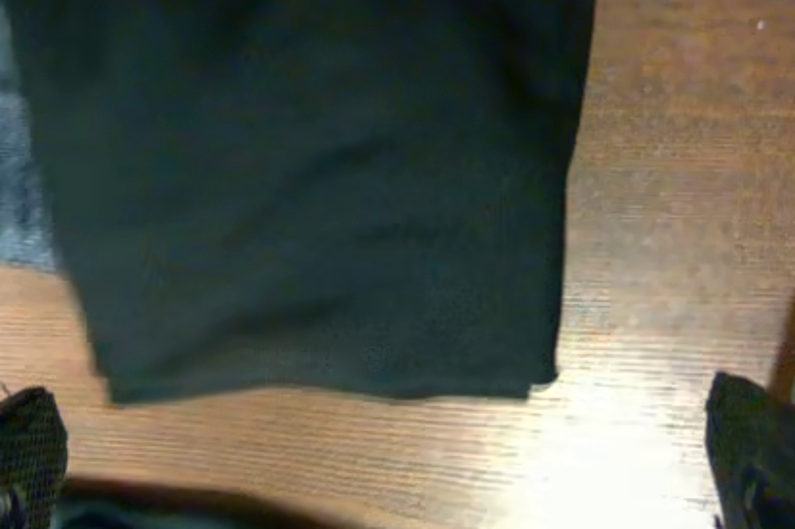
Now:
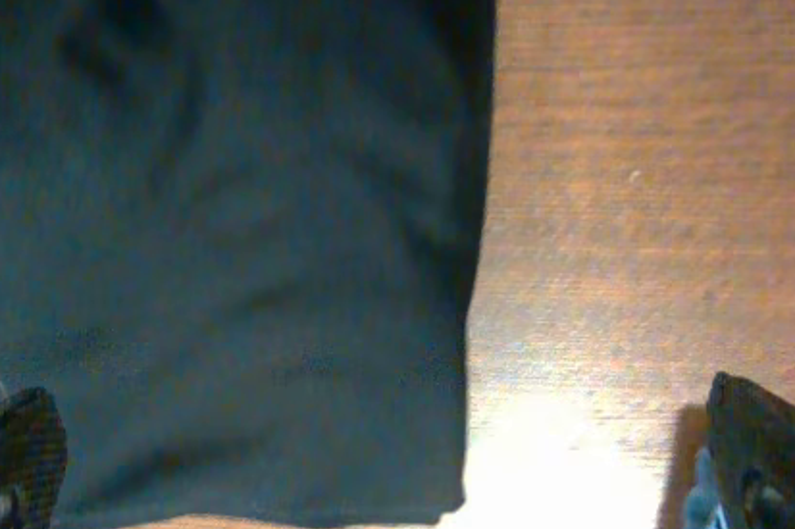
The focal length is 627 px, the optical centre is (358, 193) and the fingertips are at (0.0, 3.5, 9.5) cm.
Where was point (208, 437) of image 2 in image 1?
[288, 303]
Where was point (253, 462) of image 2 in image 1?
[335, 331]
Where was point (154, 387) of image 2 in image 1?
[231, 255]
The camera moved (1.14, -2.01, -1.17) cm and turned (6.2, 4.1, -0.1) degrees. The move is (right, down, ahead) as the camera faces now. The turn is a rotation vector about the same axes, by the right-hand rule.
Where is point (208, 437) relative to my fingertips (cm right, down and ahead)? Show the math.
Match in image 1: (288, 303)
Lens distortion: small
Without the rotation = (288, 303) rotated by (-6.2, -4.1, 0.1) degrees = (239, 376)
Disparity in y = 376 - 437 = -61 px
Pixels from centre = 376 - 193 = 183 px
Depth = (focal length * move down - pixels from centre * move ahead) / disparity = (627 * (-2.01) - 183 * (-1.17)) / (-61) = (-1260.27 - (-214.11)) / (-61) = -1046.16 / (-61) = 17.2 cm
Right of the camera = (x - centre x) * depth / focal length = (208 - 358) * 17.2 / 627 = -4.1 cm
Down from the camera = (y - centre y) * depth / focal length = (437 - 193) * 17.2 / 627 = 6.7 cm
From the fingertips = (right, down, depth) - fingertips = (-4.1, 6.7, 17.2) - (0.0, 3.5, 9.5) = (-4.1, 3.2, 7.7) cm
Would the fingertips close on that exact spot? no
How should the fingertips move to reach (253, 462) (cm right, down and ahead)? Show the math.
Match in image 1: (335, 331)
Lens distortion: small
Without the rotation = (335, 331) rotated by (-6.2, -4.1, 0.1) degrees = (288, 405)
Disparity in y = 405 - 462 = -57 px
Pixels from centre = 405 - 193 = 212 px
Depth = (focal length * move down - pixels from centre * move ahead) / disparity = (627 * (-2.01) - 212 * (-1.17)) / (-57) = (-1260.27 - (-248.04)) / (-57) = -1012.23 / (-57) = 17.8 cm
Right of the camera = (x - centre x) * depth / focal length = (253 - 358) * 17.8 / 627 = -3.0 cm
Down from the camera = (y - centre y) * depth / focal length = (462 - 193) * 17.8 / 627 = 7.6 cm
From the fingertips = (right, down, depth) - fingertips = (-3.0, 7.6, 17.8) - (0.0, 3.5, 9.5) = (-3.0, 4.1, 8.3) cm
Would the fingertips close on that exact spot? no
